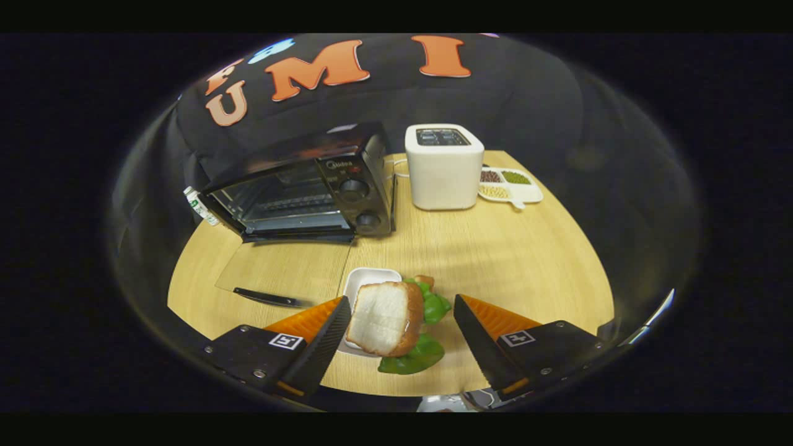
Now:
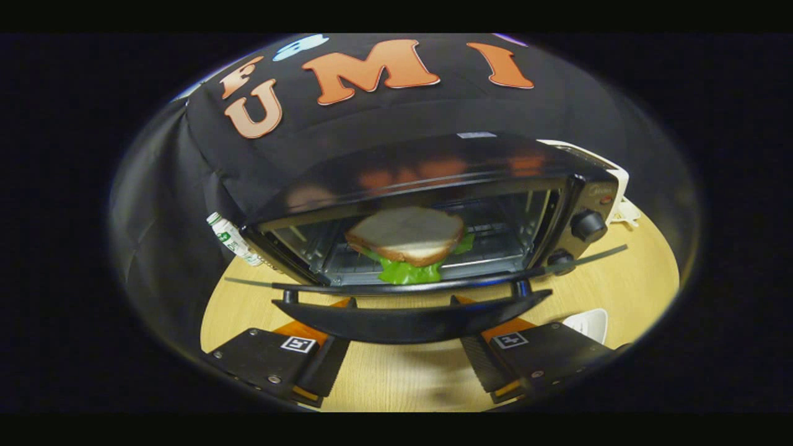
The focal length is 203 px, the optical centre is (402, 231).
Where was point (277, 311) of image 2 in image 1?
[224, 257]
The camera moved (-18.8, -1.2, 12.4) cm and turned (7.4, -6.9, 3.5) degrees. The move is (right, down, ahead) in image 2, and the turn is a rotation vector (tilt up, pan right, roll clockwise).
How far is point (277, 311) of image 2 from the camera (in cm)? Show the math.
In image 1: (224, 257)
Lens distortion: too large to triangulate
Depth ≈ 29.8 cm
